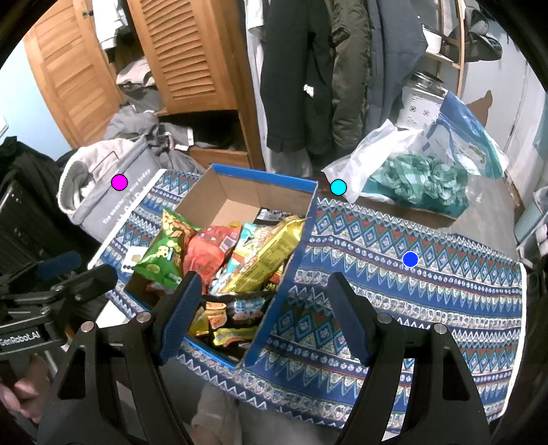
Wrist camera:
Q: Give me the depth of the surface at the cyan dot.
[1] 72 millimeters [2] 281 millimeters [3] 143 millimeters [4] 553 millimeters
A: [4]
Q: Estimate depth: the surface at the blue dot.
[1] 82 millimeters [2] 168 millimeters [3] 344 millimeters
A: [3]
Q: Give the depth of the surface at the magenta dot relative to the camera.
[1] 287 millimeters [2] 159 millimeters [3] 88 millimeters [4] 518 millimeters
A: [4]
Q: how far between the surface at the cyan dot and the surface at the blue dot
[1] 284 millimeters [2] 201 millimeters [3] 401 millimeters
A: [1]
